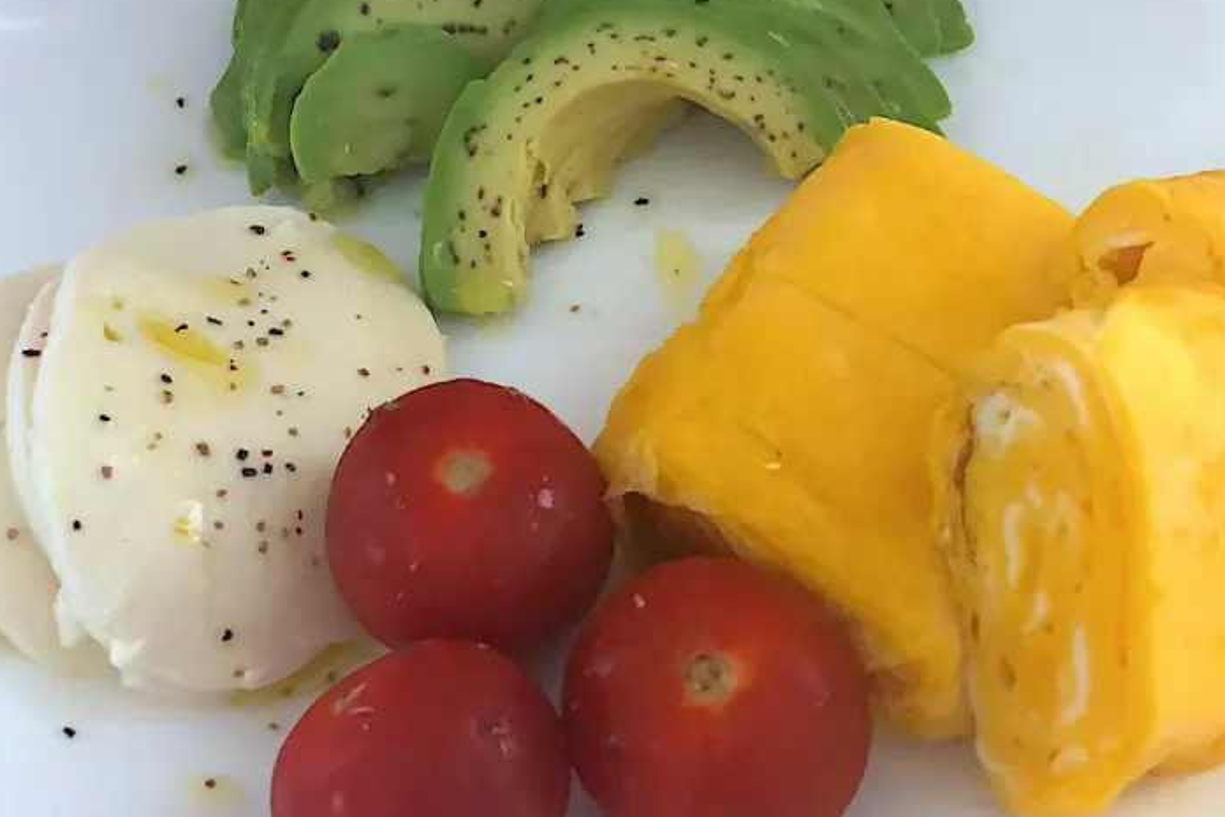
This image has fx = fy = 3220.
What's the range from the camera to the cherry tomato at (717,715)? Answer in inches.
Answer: 14.1in
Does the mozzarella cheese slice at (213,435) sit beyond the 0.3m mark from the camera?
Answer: yes
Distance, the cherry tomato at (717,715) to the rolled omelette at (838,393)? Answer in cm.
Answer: 4.6cm
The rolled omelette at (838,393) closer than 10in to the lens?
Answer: no
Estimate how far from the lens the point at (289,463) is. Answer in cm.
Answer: 39.8cm
